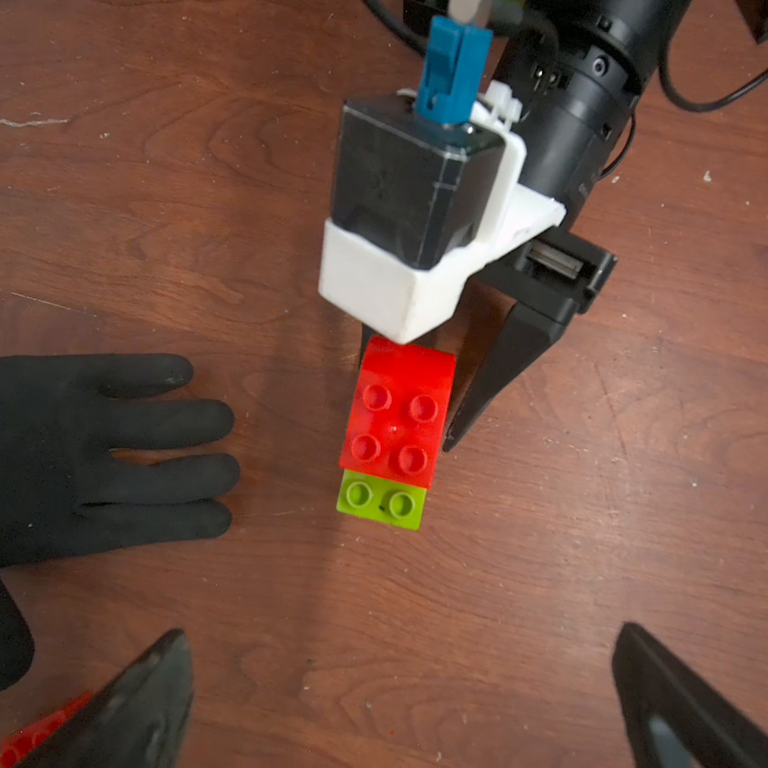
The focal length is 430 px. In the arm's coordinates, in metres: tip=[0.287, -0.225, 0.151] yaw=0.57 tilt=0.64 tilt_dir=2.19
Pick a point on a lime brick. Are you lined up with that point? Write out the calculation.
Lime brick: pixel (380, 502)
Spot straight below the gripper: (418, 537)
Offset right in the image ~ -0.014 m
Offset up in the image ~ 0.022 m
Image right, in the arm's axes = (cos(yaw), sin(yaw)) = (cos(0.57), sin(0.57)) = (0.842, 0.540)
Image up, in the arm's axes = (-sin(yaw), cos(yaw)) = (-0.540, 0.842)
Move = offset right * image right + offset up * image up = -0.014 * (0.842, 0.540) + 0.022 * (-0.540, 0.842) = (-0.024, 0.011) m
New position = tip + move = (0.287, -0.225) + (-0.024, 0.011) = (0.263, -0.214) m
Length of the move = sqrt((-0.024)**2 + 0.011**2) = 0.026 m
Lined up (within 0.02 m)? 0.026 >= 0.02, so no
